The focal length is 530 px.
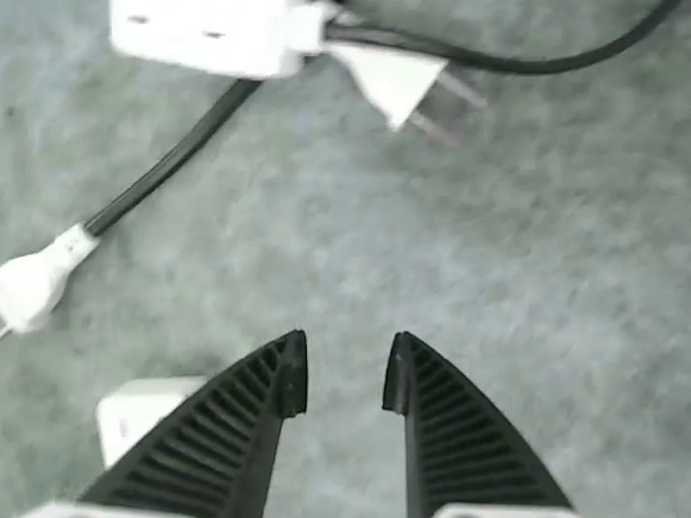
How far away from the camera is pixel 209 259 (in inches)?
6.89

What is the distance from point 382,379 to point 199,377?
0.06m

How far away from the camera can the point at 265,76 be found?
0.16m

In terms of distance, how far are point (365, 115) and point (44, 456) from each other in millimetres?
169

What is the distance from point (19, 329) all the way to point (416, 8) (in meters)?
0.16

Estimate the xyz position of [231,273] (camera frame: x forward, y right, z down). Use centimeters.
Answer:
(17.5, -3.7, 0.5)

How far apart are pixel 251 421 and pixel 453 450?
36mm

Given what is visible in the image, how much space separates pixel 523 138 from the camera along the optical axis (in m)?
0.15

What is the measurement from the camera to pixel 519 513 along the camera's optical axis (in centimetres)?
7.6

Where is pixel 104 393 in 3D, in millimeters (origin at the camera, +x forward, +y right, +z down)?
(190, -85, 47)

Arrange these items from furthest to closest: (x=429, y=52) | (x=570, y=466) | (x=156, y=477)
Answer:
(x=570, y=466) > (x=429, y=52) > (x=156, y=477)

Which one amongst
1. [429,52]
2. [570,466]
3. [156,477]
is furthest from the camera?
[570,466]

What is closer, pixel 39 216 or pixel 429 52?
pixel 429 52

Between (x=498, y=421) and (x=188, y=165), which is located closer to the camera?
(x=498, y=421)

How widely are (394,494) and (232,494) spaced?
0.370 ft

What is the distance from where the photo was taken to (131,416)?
0.555 ft

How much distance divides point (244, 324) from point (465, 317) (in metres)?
0.07

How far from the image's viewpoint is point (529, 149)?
15.3 centimetres

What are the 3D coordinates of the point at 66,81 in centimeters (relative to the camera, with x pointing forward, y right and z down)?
(17.2, -8.9, -5.6)

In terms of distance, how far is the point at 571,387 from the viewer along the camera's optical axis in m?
0.16

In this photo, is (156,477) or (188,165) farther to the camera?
(188,165)

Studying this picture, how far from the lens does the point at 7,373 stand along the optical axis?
0.639 feet

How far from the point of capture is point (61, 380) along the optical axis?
0.19m
